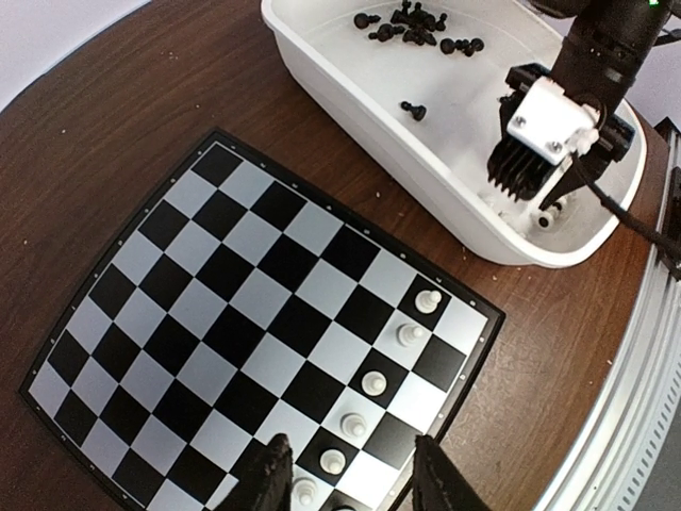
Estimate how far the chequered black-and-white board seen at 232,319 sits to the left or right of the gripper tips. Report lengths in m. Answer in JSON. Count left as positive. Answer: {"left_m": 0.081}
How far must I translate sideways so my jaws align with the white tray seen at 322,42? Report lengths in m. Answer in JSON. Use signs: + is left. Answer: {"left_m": 0.034}
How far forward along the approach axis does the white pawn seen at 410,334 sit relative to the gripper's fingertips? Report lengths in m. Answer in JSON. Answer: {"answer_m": 0.128}
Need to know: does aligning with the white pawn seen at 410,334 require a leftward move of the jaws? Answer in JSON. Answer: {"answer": false}
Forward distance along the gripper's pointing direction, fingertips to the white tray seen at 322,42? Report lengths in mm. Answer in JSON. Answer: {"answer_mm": 342}
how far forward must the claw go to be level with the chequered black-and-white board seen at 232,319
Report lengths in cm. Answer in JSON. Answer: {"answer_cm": 13.0}
